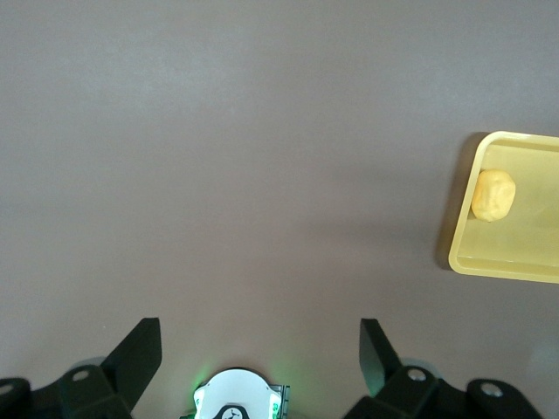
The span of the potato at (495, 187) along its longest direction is 9.0cm.
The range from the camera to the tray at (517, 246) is 64.0cm.
